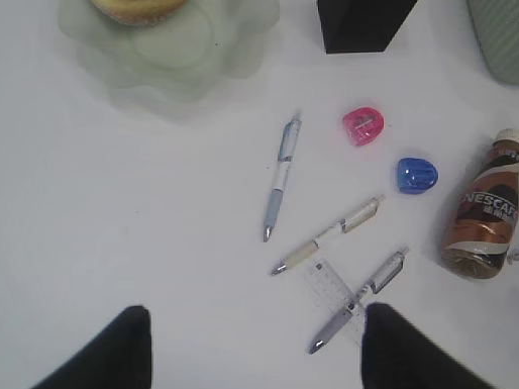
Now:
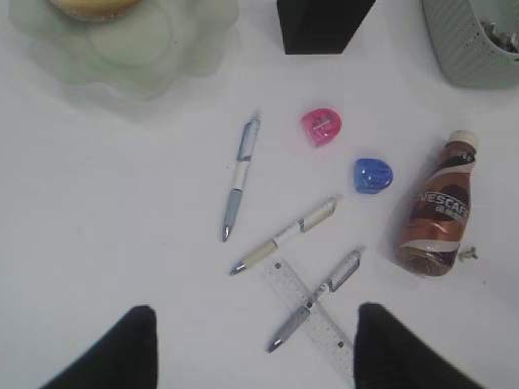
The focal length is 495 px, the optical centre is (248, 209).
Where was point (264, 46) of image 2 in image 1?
[304, 46]
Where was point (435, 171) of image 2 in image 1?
[482, 170]
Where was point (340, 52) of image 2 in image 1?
[382, 50]
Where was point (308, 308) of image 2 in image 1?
[350, 310]
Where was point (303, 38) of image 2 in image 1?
[344, 38]
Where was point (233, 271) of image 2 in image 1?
[274, 271]
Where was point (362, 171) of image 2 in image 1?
[406, 171]
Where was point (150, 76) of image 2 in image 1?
[192, 78]
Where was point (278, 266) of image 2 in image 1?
[319, 267]
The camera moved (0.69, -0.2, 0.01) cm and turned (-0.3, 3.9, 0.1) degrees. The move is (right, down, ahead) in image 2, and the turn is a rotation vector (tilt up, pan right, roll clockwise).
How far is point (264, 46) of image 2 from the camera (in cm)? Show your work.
Same point in image 1: (304, 46)
Lens distortion: small
Corrected for the turn = (304, 46) rotated by (0.3, -3.9, -0.1) degrees = (270, 44)
Parallax in x = 270 − 264 = 6 px, too small to triangulate
Depth ≈ 56.7 cm
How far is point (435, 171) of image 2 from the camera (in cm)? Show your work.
Same point in image 1: (482, 170)
Lens distortion: small
Corrected for the turn = (482, 170) rotated by (0.3, -3.9, -0.1) degrees = (442, 168)
Parallax in x = 442 − 435 = 7 px, too small to triangulate
Depth ≈ 53.1 cm
